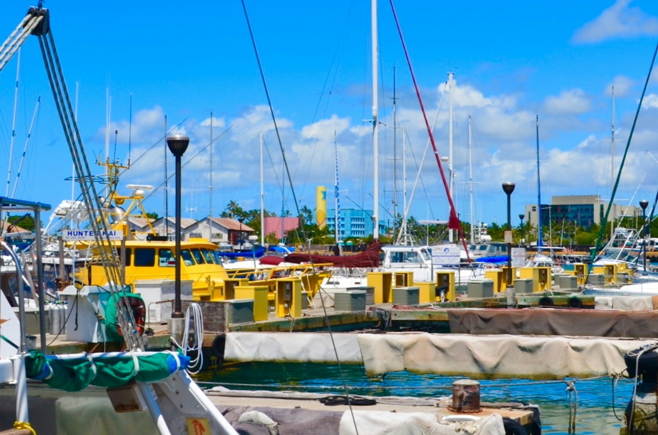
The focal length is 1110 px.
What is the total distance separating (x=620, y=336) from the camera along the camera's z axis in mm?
29713

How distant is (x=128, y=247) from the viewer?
1245 inches

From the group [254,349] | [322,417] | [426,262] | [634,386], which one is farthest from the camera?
[426,262]

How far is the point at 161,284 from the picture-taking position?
28705mm

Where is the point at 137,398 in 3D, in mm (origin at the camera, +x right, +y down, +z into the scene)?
(-1503, 1421, 8839)

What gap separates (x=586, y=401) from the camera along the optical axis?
24933 mm

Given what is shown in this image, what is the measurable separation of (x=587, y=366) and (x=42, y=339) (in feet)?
55.5

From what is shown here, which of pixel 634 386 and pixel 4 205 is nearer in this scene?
pixel 4 205

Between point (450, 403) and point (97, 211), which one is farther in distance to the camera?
point (450, 403)

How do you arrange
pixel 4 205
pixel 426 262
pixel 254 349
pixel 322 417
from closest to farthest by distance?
pixel 4 205 < pixel 322 417 < pixel 254 349 < pixel 426 262

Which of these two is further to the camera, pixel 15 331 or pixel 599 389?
pixel 599 389

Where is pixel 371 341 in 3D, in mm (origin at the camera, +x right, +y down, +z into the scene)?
(957, 2789, 25037)

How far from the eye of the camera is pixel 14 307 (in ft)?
29.2

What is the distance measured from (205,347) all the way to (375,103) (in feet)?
74.9

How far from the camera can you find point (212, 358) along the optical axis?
1072 inches

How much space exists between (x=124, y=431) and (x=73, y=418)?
46 centimetres

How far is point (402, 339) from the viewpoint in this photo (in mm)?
24749

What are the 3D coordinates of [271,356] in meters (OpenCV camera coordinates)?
(-1.35, 3.27, 26.23)

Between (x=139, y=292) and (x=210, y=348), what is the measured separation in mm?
2329

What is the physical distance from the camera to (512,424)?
13886 mm

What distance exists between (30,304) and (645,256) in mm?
59865

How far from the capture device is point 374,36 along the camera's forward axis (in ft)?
161

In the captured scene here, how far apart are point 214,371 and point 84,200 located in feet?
64.7
